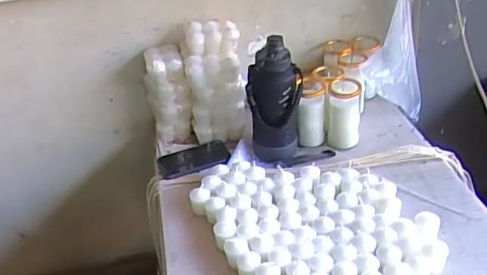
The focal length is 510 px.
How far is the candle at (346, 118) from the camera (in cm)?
114.5
